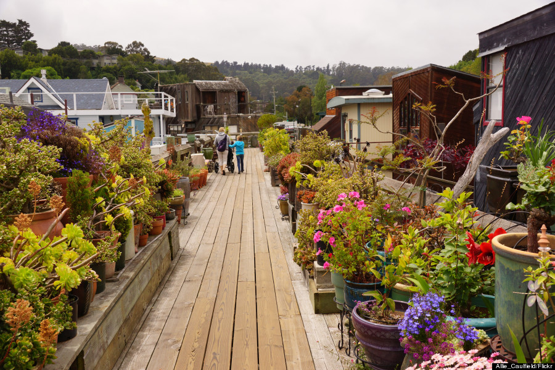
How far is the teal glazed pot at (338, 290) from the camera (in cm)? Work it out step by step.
Edges: (334, 272), (341, 310)
Real size ~ 33.7 cm
Size in pixels = sqrt((341 - 334)**2 + (310 - 272)**2) = 39 px
Focal length ~ 470 px
Distance = focal length * real size / size in pixels = 470 * 33.7 / 39 = 406.1 cm
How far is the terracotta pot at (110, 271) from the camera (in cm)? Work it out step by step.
Edges: (107, 262), (107, 279)
Real size ~ 14.8 cm
Size in pixels = 279 - 262 = 17 px
Distance = focal length * real size / size in pixels = 470 * 14.8 / 17 = 409.2 cm
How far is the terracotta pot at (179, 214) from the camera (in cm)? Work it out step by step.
Edges: (178, 205), (179, 223)
Real size ~ 32.3 cm
Size in pixels = sqrt((179 - 178)**2 + (223 - 205)**2) = 18 px
Distance = focal length * real size / size in pixels = 470 * 32.3 / 18 = 843.4 cm
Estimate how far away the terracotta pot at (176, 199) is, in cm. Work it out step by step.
Edges: (168, 201), (184, 198)
Real size ~ 29.4 cm
Size in pixels = sqrt((184 - 168)**2 + (201 - 198)**2) = 16 px
Distance = focal length * real size / size in pixels = 470 * 29.4 / 16 = 863.6 cm
